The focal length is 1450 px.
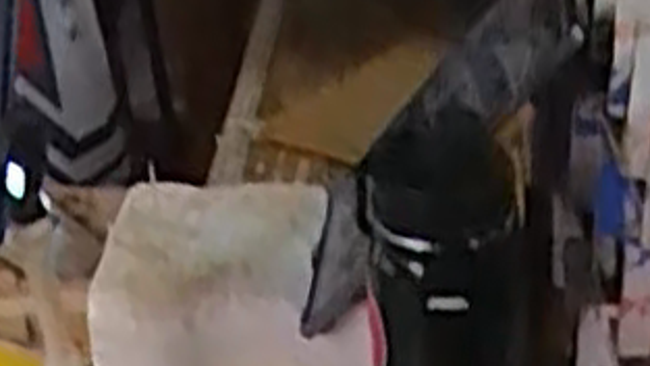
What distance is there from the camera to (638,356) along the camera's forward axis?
728mm

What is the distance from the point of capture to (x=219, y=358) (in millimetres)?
904

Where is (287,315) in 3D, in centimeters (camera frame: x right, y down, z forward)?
(-2.3, 8.0, 88.3)

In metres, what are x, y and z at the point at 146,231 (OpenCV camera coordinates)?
(-0.120, 0.033, 0.971)

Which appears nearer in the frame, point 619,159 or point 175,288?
point 619,159

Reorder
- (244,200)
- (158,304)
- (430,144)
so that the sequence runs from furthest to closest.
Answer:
(244,200)
(158,304)
(430,144)

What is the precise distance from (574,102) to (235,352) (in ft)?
0.843

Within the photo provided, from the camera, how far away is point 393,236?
70.9 centimetres

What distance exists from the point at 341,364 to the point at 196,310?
9.5cm

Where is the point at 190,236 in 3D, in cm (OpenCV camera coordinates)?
(-8.9, 3.5, 96.0)

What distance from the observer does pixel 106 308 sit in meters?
0.888

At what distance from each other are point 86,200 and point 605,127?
0.460 metres

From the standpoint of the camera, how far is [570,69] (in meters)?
0.788

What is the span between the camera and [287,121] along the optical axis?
147.5 centimetres

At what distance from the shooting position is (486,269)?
73.6 centimetres

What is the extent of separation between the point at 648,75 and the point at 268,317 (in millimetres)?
287

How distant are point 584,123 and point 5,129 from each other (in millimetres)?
320

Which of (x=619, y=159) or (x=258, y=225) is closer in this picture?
(x=619, y=159)

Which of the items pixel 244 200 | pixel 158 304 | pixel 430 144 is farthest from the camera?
pixel 244 200

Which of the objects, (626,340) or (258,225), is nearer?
(626,340)

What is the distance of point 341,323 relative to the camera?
861 mm

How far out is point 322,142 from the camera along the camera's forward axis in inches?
55.46

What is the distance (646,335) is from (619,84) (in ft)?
0.401
